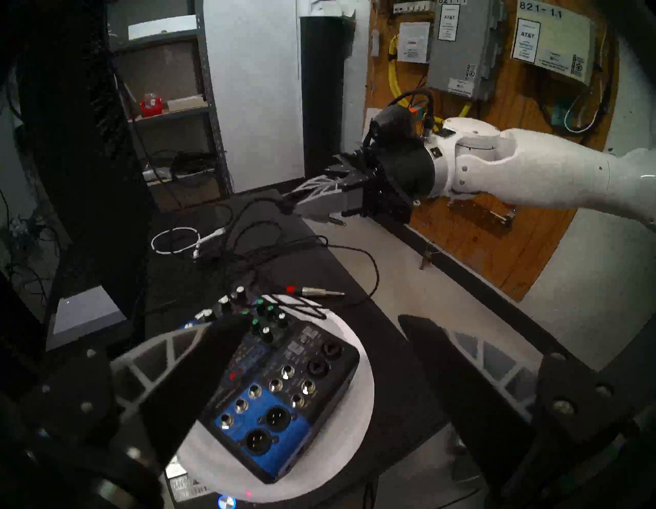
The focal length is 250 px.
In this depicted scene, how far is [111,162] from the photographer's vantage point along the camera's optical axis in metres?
0.387

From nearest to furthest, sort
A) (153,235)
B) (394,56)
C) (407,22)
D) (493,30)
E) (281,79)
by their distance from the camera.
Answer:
(153,235) → (493,30) → (407,22) → (394,56) → (281,79)

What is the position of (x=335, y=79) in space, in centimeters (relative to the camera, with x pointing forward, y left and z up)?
(141.6, -5.3, 104.8)

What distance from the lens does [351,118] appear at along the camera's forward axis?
155.4 cm

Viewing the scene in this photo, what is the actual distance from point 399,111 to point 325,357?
25.7 centimetres

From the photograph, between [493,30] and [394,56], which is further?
[394,56]

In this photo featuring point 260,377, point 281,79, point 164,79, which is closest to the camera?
point 260,377

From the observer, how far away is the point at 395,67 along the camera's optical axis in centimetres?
111.0

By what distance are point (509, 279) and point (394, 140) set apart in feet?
3.611

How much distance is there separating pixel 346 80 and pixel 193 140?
1030 mm

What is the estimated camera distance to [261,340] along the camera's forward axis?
10.67 inches

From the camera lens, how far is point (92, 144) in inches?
13.63

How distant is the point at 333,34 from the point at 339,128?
1.851ft

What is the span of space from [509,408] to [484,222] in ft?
3.923

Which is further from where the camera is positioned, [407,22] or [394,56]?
[394,56]

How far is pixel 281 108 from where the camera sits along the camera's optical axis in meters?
1.641

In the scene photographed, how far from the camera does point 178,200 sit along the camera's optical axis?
4.905 feet

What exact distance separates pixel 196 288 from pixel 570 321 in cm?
130.0

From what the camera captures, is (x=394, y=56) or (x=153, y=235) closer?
(x=153, y=235)

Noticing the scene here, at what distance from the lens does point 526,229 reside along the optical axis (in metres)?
0.889

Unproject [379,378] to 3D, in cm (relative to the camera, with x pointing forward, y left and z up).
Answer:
(29.3, -6.5, -15.3)

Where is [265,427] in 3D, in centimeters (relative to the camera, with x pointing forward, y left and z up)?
(19.1, 5.1, -14.4)

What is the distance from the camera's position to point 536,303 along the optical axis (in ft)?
3.111
